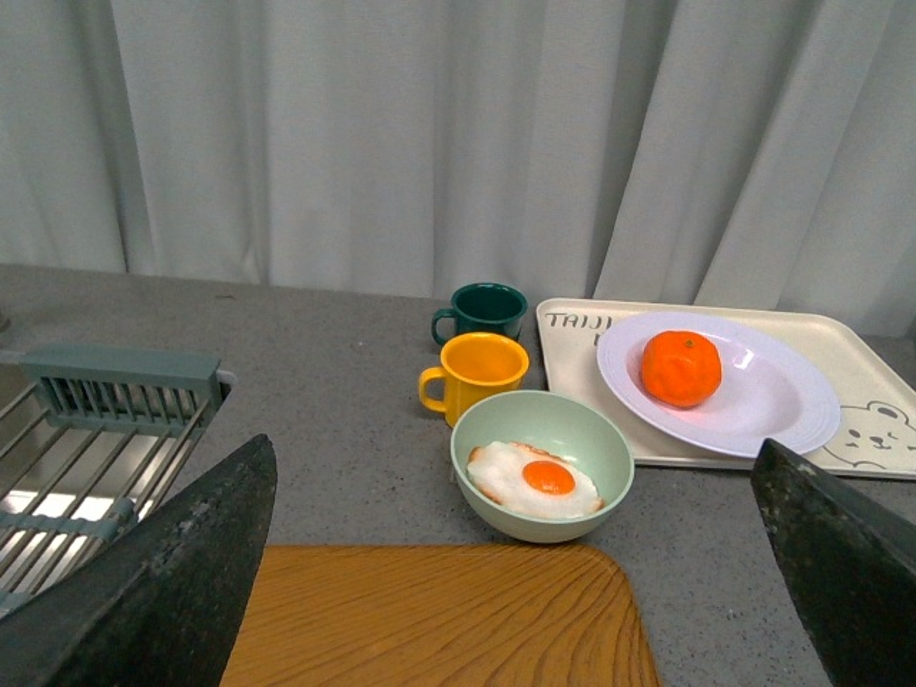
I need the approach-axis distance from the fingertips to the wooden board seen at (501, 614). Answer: 14.7 cm
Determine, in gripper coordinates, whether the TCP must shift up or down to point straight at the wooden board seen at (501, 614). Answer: down
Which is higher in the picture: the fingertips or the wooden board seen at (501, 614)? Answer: the fingertips
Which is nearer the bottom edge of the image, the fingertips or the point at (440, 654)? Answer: the point at (440, 654)
